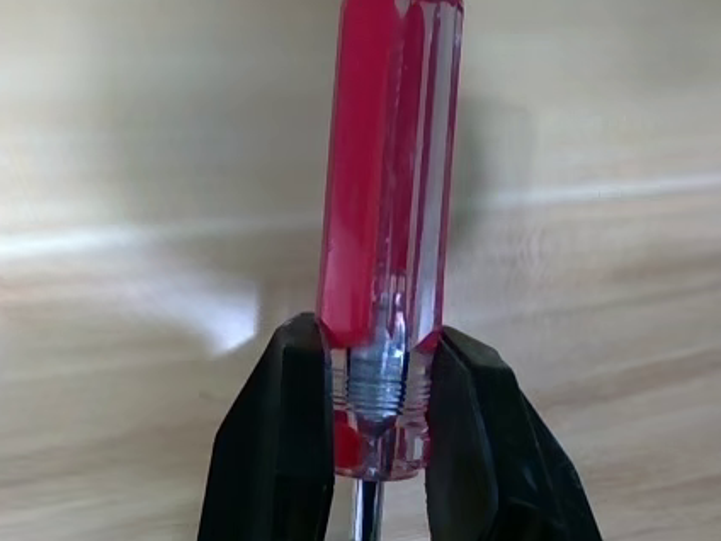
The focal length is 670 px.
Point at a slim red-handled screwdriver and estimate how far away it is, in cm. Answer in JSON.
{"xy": [390, 187], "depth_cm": 11.6}
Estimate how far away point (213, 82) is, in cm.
15.7
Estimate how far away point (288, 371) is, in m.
0.10
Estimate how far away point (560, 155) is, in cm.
16.9
